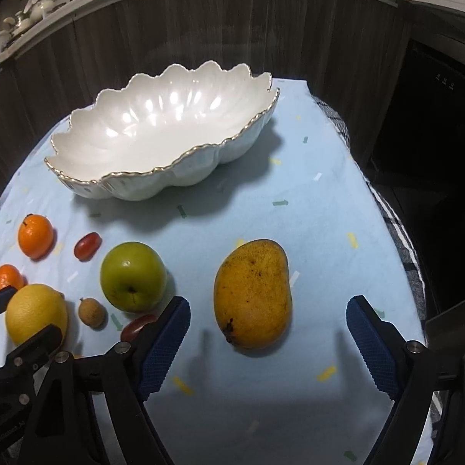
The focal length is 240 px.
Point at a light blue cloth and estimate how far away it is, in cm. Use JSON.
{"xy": [301, 403], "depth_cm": 11.7}
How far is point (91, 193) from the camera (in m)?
0.160
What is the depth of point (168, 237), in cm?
18.5
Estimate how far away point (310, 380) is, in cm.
12.6
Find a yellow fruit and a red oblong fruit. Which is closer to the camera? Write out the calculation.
Yellow fruit: at (252, 299), depth ≈ 12.5 cm
Red oblong fruit: at (91, 242), depth ≈ 16.6 cm
Depths: 12.5 < 16.6
Closer to the camera: yellow fruit
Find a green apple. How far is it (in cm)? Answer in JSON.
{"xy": [133, 273], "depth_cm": 12.3}
